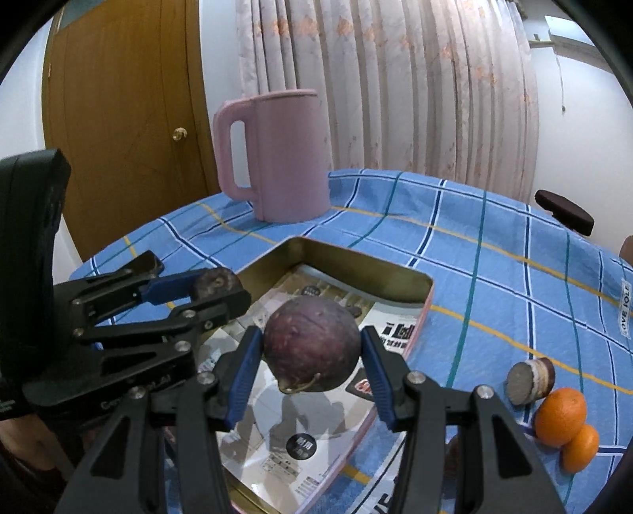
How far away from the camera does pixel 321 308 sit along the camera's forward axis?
107mm

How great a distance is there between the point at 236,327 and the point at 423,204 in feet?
1.05

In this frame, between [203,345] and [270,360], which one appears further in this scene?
[203,345]

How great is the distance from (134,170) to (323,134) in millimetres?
864

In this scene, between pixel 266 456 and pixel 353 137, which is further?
pixel 353 137

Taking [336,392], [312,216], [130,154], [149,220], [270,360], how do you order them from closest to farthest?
[270,360] < [336,392] < [312,216] < [130,154] < [149,220]

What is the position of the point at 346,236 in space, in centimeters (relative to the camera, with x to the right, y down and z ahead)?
(5.1, -4.7, 32.8)

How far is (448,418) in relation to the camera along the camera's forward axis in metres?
0.06

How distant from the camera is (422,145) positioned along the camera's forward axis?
3.501ft

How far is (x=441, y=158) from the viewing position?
3.607ft

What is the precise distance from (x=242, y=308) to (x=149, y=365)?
0.265 feet

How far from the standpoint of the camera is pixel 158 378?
73 mm

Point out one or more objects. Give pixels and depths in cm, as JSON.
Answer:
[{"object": "larger dull purple round fruit", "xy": [311, 350], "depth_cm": 9.5}]

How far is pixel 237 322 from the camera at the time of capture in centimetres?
21.3

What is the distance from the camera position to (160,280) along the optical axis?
14.3 cm

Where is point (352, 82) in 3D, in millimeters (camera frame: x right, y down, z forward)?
(183, -790, 775)

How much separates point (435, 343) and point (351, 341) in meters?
0.12

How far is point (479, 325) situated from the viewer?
0.18 meters
